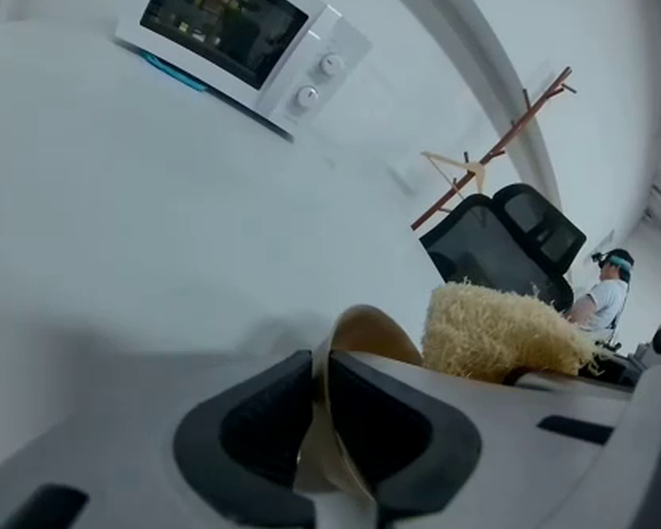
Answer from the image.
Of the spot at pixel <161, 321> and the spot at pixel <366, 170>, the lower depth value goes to the spot at pixel <161, 321>.
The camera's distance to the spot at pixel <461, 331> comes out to 11.1 cm.
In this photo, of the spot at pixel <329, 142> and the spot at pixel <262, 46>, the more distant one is the spot at pixel <329, 142>.
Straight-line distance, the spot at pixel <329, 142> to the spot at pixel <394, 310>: 60.0 cm.
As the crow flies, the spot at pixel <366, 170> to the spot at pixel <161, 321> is 109.8 cm.
